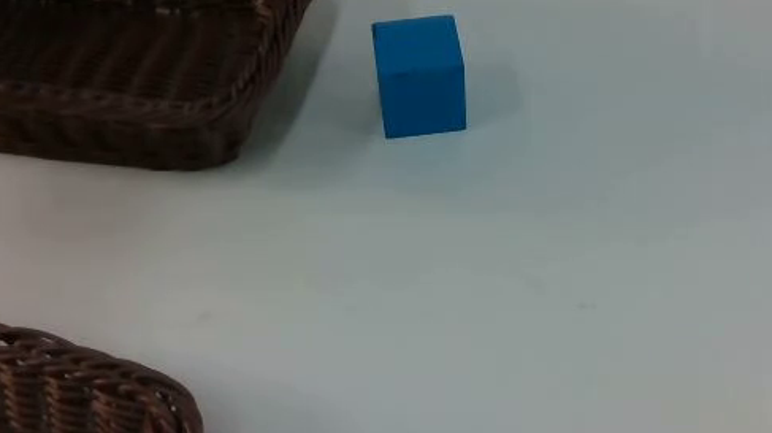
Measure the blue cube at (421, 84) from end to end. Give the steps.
True size: about 6.6 cm
Endpoints: (414, 20), (427, 133)
Apparent size = sqrt((427 - 414)^2 + (133 - 20)^2) = 114 px
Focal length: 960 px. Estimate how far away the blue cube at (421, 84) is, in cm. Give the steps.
Depth = focal length * true size / apparent size = 960 * 6.6 / 114 = 55.6 cm
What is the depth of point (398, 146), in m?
0.576
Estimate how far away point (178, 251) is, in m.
0.527
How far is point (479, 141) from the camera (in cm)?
57.6
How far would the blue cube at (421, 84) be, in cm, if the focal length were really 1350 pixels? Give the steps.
Depth = focal length * true size / apparent size = 1350 * 6.6 / 114 = 78.2 cm
